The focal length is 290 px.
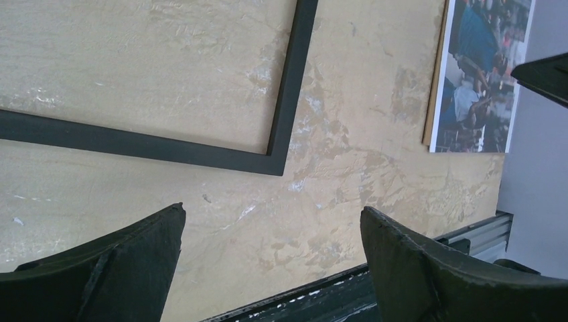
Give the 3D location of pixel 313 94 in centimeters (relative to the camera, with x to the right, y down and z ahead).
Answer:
(3.0, -8.3, 34.7)

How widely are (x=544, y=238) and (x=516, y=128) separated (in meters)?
0.262

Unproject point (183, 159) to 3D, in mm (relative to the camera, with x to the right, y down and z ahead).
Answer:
(-97, -4, 265)

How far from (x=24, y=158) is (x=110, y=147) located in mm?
61

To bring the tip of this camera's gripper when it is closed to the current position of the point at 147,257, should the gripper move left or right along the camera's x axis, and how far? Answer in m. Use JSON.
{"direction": "left", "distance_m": 0.044}

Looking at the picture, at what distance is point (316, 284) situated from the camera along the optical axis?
15.91 inches

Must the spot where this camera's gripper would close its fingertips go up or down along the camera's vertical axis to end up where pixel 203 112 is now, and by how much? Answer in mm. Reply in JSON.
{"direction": "up", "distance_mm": 75}

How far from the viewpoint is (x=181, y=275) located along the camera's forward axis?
0.979 feet

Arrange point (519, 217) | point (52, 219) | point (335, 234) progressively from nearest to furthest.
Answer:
point (52, 219) → point (335, 234) → point (519, 217)

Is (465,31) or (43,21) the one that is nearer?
(43,21)

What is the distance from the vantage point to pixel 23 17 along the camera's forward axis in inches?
8.13

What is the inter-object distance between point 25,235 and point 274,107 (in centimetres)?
24.8

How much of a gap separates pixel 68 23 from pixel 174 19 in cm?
7.9

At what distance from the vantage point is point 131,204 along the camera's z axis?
26.3cm

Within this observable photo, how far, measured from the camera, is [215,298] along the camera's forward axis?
0.324 m

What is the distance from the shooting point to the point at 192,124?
280mm

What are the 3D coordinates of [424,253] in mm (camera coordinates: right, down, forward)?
(40, 26, 85)

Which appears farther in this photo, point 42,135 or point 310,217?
point 310,217

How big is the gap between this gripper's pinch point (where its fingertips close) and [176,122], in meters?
0.170

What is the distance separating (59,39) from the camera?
218mm

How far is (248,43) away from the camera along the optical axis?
0.295 meters

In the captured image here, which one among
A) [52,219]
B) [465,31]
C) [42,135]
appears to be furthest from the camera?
[465,31]

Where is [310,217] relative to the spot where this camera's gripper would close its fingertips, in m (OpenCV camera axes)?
(0.036, 0.046, 0.227)

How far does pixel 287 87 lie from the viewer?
12.03 inches

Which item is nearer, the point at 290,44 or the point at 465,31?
the point at 290,44

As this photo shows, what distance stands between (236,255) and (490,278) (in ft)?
0.978

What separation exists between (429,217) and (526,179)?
1.145 feet
